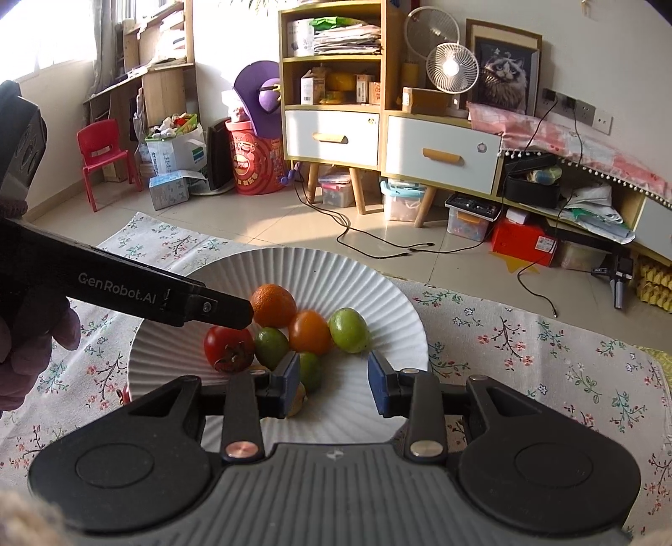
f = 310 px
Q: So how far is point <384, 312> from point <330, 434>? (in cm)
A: They're about 10.1 centimeters apart.
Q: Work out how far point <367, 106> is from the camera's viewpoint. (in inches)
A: 35.5 inches.
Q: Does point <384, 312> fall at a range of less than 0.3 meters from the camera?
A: yes
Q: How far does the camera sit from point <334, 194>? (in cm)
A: I'd estimate 115.5 centimeters.
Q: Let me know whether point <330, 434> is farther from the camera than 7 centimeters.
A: yes
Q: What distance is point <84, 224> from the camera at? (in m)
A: Point <84, 224> sits about 1.207 meters away.
